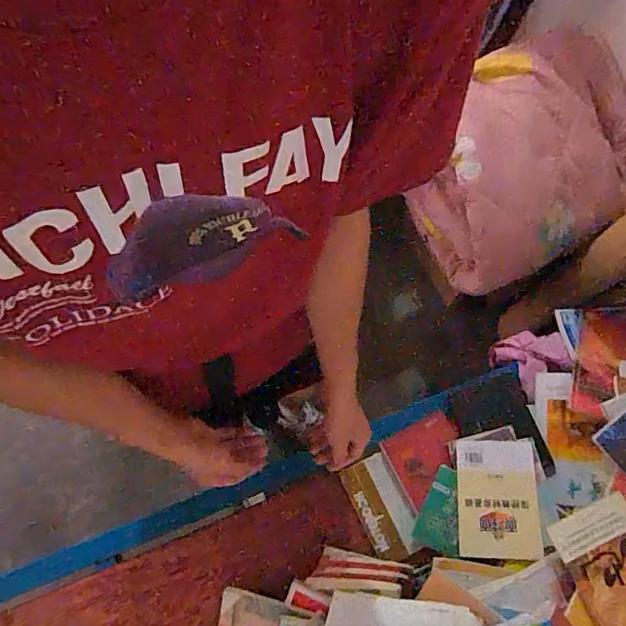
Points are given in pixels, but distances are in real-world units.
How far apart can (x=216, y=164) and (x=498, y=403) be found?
0.81m

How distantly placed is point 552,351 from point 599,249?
0.26 metres

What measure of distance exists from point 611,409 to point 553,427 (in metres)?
0.12

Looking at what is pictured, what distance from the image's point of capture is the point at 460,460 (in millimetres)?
828

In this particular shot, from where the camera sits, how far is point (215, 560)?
822 mm

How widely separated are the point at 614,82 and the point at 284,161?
3.237ft

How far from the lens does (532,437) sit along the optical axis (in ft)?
2.74

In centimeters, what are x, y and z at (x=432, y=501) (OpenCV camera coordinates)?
(22.1, 34.8, 80.4)

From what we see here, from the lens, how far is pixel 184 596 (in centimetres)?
80.6

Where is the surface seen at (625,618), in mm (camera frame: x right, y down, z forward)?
(445, 435, 574)

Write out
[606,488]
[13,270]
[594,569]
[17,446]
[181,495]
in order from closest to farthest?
[13,270]
[594,569]
[606,488]
[17,446]
[181,495]

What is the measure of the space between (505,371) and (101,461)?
794mm

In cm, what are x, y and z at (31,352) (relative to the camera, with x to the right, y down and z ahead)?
(-22.8, 3.6, 41.0)

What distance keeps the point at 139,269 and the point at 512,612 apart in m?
0.66

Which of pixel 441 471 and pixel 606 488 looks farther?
pixel 441 471

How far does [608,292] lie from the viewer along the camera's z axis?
0.96 metres

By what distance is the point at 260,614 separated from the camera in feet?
2.41

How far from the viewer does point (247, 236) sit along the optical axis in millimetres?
338

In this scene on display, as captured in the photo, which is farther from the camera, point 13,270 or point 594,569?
point 594,569

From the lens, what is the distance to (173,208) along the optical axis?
283mm

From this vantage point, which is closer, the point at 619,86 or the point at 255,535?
the point at 255,535

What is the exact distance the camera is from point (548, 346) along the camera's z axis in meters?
0.93

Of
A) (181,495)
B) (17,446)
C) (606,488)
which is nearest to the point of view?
(606,488)
